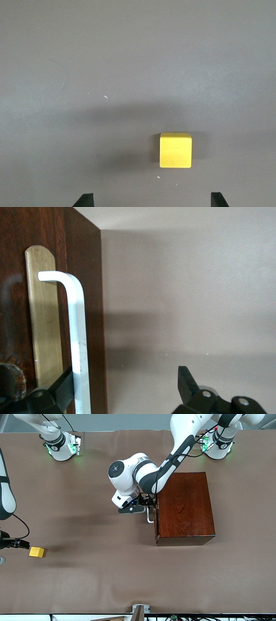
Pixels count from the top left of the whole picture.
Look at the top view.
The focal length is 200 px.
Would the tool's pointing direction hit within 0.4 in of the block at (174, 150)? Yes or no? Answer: no
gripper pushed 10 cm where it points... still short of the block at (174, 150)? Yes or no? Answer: yes
